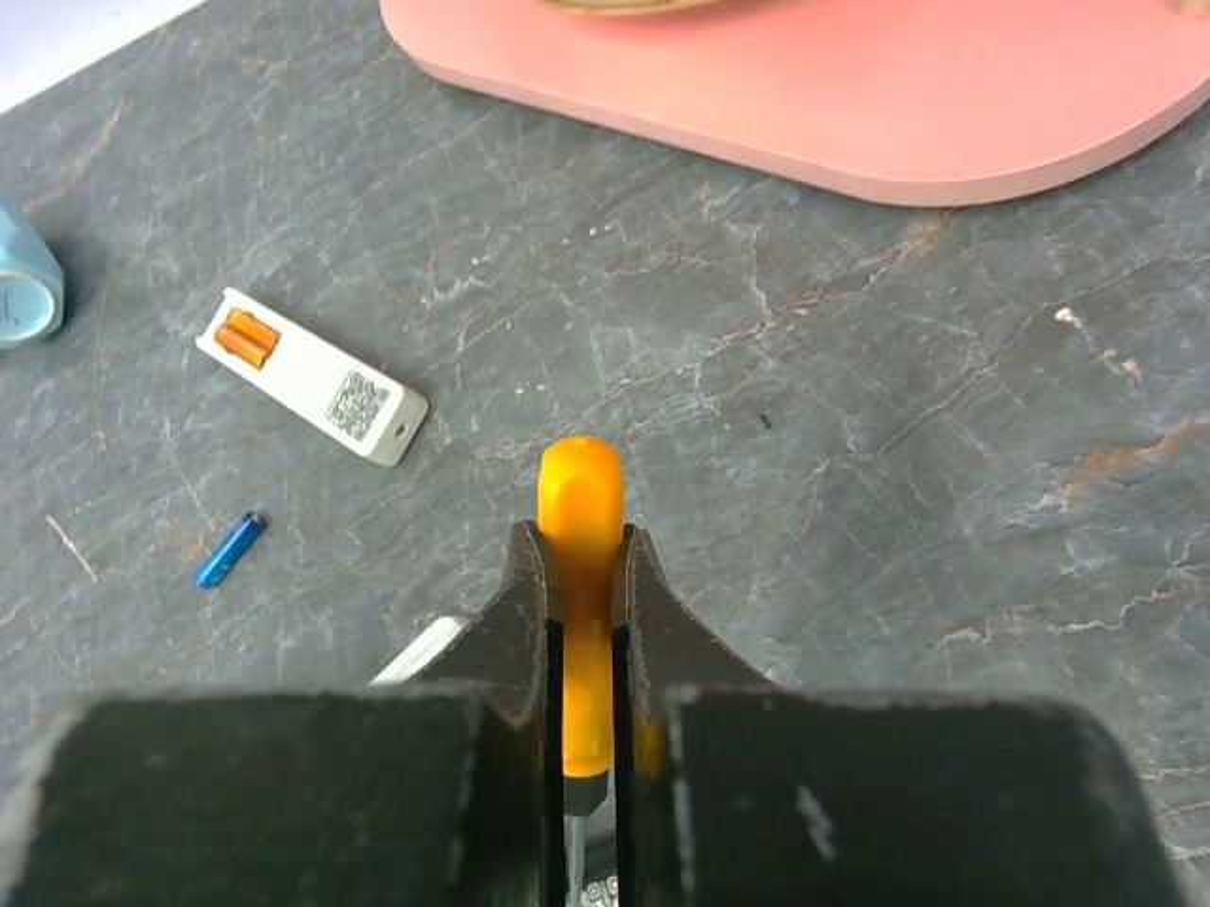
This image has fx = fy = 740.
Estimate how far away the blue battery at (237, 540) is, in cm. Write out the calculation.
Physical size ≈ 4.5 cm
Edge pixels: (199, 586), (259, 516)
Size in the image = √((259 - 199)² + (586 - 516)²) = 92 px
Distance from the camera = focal length × physical size / size in the image = 740 × 4.5 / 92 = 36.2 cm
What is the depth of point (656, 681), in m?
0.080
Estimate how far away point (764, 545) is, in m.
0.256
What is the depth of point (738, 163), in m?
0.286
